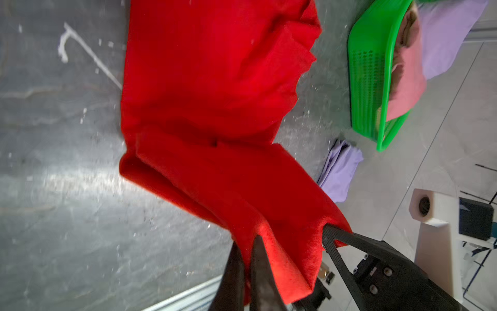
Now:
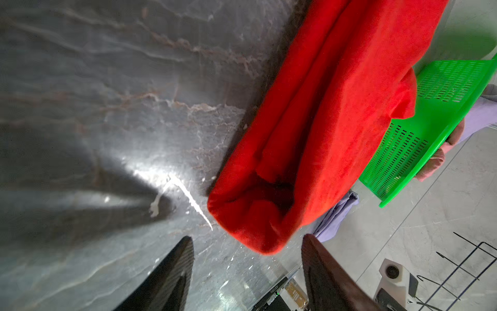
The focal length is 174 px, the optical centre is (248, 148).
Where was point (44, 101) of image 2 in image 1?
out of view
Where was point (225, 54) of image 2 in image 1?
out of view
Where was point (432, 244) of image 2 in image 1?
[456, 185]
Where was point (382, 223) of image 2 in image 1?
[396, 176]
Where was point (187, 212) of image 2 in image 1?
[97, 72]
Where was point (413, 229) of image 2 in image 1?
[431, 174]
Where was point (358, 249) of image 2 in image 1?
[375, 210]
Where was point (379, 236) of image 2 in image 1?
[395, 190]
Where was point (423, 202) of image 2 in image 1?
[436, 142]
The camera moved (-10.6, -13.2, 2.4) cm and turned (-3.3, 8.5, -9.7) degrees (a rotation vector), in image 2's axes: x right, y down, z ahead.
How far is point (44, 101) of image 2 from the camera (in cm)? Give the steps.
In image 1: out of view, so can't triangulate
Estimated depth ≈ 4.6 cm
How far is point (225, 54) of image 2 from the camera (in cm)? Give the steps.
In image 1: out of view, so can't triangulate
Estimated depth ≈ 7.3 cm
